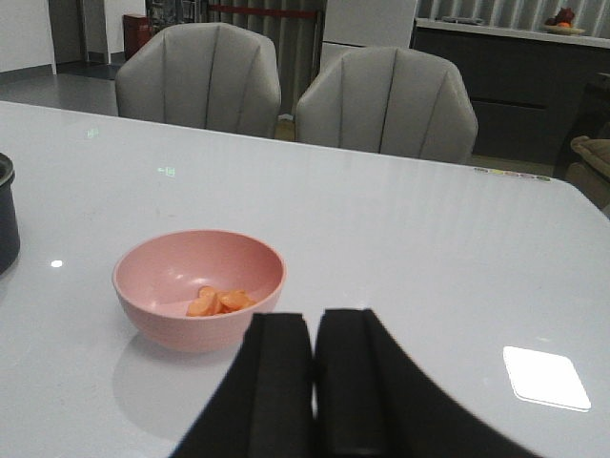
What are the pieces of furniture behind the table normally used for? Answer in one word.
Sitting
Farther one, the point at (343, 427) or the bowl located at (198, 287)? Use a full sentence.
Between the bowl located at (198, 287) and the point at (343, 427), the one that lies farther from the camera is the bowl located at (198, 287).
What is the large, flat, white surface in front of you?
A table
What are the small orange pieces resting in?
The pink bowl
